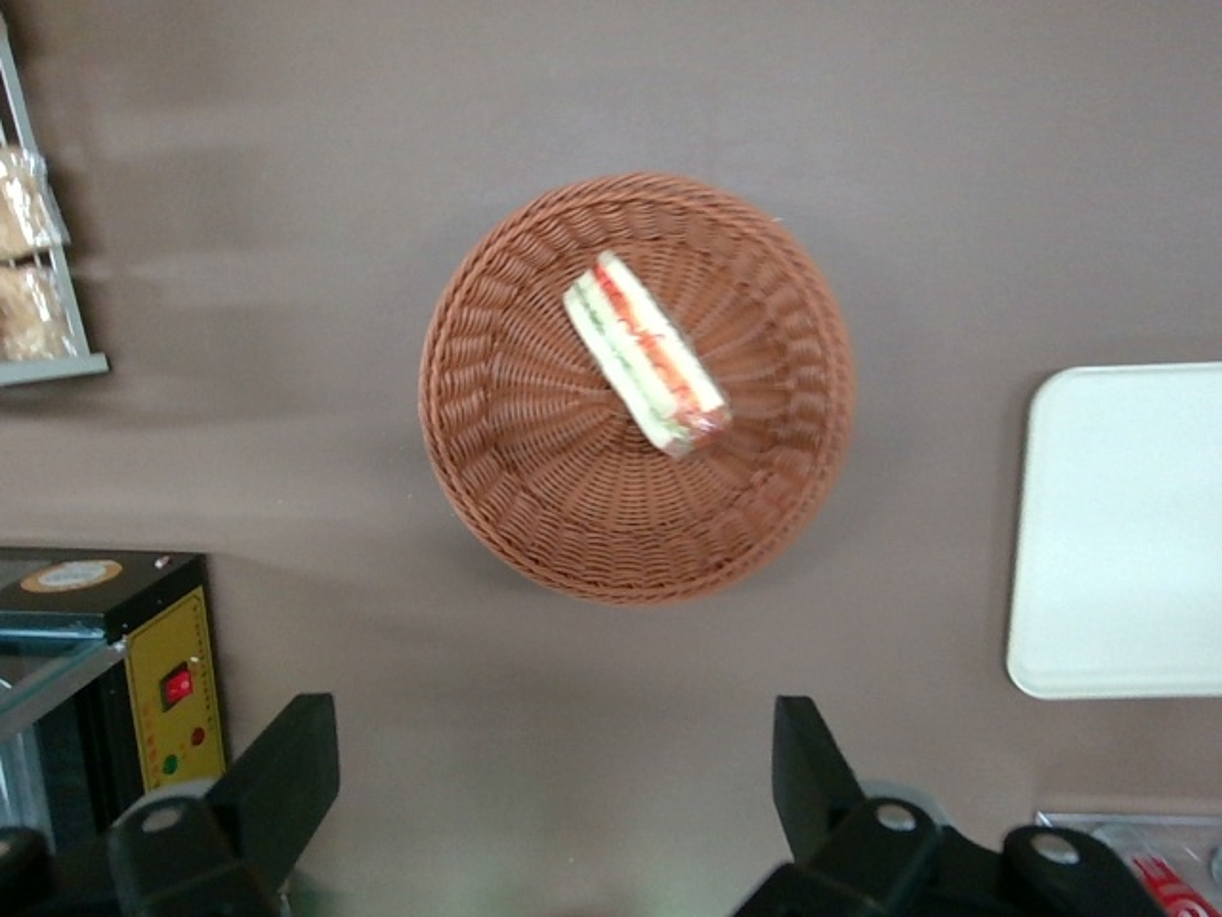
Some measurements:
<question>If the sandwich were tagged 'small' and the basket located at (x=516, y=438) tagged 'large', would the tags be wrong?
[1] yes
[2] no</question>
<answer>2</answer>
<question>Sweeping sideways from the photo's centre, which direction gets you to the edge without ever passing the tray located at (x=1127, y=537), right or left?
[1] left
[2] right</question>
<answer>1</answer>
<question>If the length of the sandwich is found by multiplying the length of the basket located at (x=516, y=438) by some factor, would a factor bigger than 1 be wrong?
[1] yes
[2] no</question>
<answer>1</answer>
